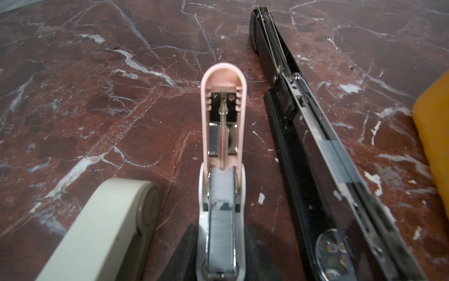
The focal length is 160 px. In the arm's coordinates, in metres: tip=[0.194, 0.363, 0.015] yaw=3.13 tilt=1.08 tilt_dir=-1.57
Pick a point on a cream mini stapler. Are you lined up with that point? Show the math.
Cream mini stapler: pixel (212, 264)
Spot straight below the gripper: (216, 232)
Gap right in the image: about -0.001 m
Gap up in the image: about -0.015 m
Image right, in the arm's axes = (cos(yaw), sin(yaw)) = (cos(3.13), sin(3.13)) = (-1.000, 0.012)
Image up, in the arm's axes = (-sin(yaw), cos(yaw)) = (-0.012, -1.000)
Move = gap right * image right + gap up * image up = -0.001 * (-1.000, 0.012) + (-0.015) * (-0.012, -1.000) = (0.001, 0.015) m
New position = tip + move = (0.194, 0.363) + (0.001, 0.015) = (0.195, 0.378) m
Length of the move = sqrt(0.001^2 + 0.015^2) = 0.015 m
Lined up (within 0.02 m)? 0.015 < 0.02, so yes
